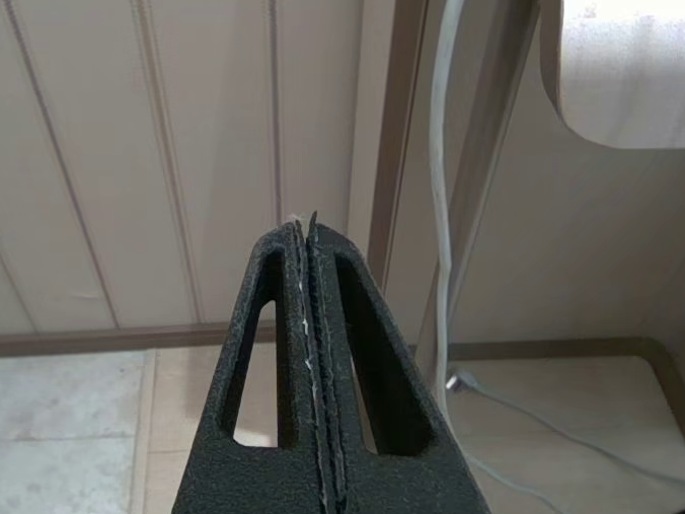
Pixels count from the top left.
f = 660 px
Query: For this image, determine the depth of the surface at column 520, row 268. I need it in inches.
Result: 38.2 in
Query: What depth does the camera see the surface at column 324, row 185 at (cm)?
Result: 88.1 cm
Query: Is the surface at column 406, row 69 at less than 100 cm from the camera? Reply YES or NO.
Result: YES
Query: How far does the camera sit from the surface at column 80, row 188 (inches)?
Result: 32.6 in
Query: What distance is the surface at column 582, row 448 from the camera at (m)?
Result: 1.017 m
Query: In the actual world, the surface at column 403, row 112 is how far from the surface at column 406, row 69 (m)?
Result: 0.061 m
